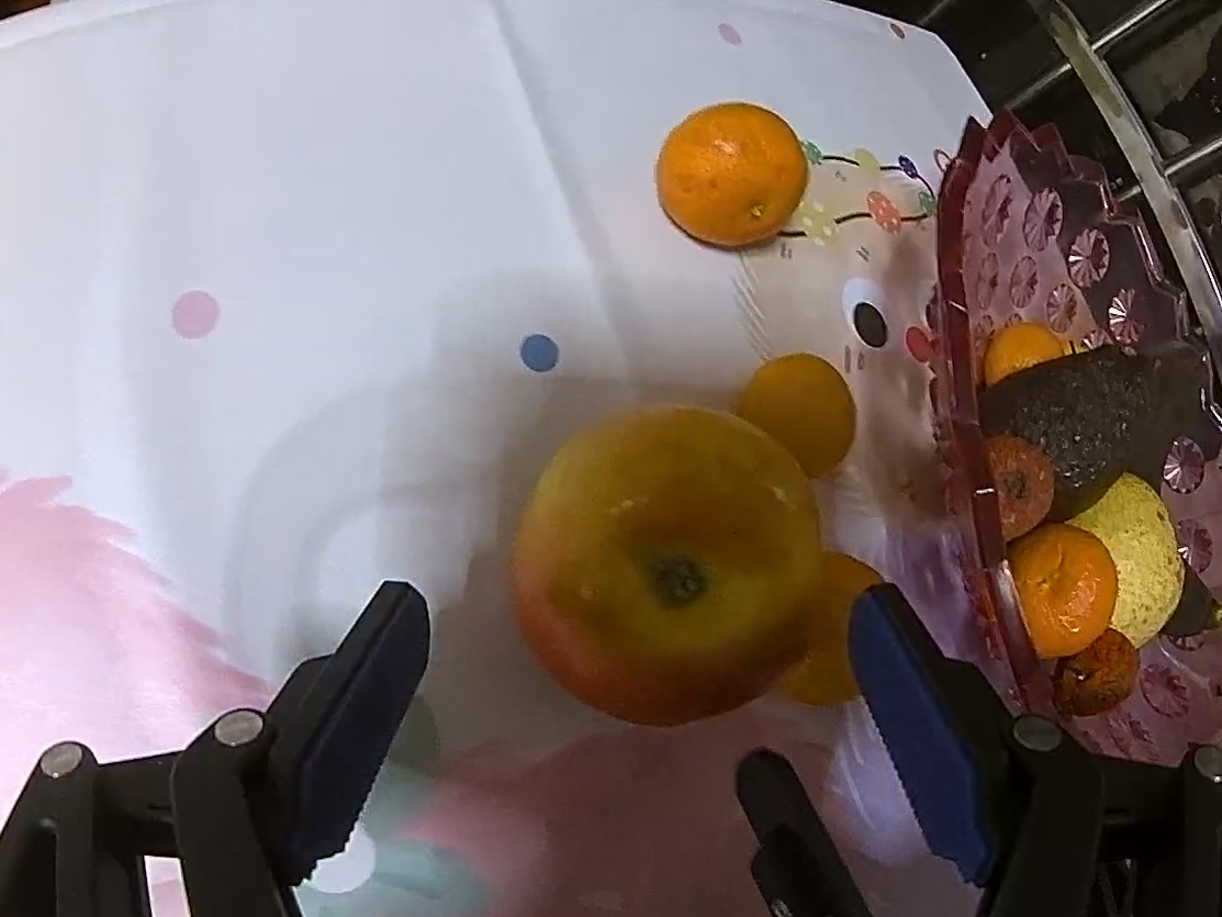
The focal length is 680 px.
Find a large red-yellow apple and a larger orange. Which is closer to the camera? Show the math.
Large red-yellow apple: at (668, 558), depth ≈ 12.0 cm
Larger orange: at (729, 171), depth ≈ 18.0 cm
Comparison: 12.0 < 18.0
Closer: large red-yellow apple
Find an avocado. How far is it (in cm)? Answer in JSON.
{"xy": [1107, 410], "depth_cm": 18.3}
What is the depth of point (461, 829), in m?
0.133
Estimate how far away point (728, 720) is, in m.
0.170
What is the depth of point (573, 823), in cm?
14.5
